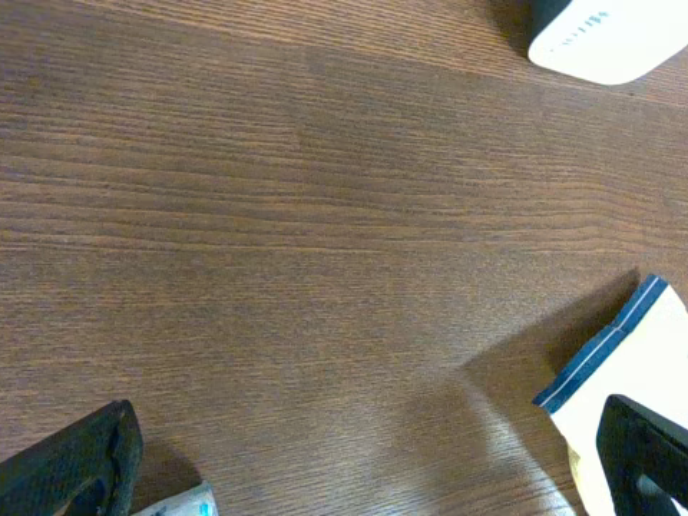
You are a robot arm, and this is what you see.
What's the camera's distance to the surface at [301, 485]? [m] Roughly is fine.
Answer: 0.22 m.
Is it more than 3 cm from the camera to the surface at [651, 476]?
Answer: Yes.
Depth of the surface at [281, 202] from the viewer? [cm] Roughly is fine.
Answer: 23 cm.
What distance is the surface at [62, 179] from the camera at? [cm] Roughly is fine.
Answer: 20 cm.
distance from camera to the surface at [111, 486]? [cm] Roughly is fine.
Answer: 9 cm.
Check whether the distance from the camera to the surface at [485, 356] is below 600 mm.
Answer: Yes.
